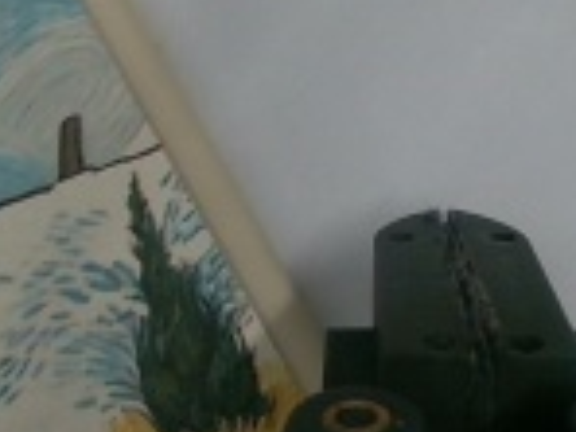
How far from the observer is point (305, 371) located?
0.366 ft

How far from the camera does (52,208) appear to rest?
0.118 metres

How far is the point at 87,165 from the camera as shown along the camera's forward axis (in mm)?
120

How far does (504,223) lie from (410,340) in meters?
0.046

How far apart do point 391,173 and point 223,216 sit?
2.4 centimetres

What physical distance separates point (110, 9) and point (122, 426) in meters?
0.060

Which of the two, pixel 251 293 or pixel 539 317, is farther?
pixel 251 293

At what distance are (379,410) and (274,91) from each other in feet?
0.214

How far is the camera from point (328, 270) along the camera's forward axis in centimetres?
11.5

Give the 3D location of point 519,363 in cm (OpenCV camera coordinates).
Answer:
(2.1, 1.3, 7.3)

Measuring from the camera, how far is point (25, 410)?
11.1 cm

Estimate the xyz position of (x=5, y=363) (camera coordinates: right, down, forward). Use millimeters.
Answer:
(-36, 19, 112)

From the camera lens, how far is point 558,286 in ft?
0.376

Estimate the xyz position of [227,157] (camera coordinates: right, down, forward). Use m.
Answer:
(-0.008, -0.008, 0.120)

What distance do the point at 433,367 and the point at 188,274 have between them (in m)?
0.049

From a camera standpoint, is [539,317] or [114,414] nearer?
[539,317]

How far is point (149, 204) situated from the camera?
0.387 ft

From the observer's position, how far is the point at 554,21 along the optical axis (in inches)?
4.96

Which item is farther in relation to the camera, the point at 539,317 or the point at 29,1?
the point at 29,1

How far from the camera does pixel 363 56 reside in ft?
0.408

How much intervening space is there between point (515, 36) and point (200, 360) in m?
0.066
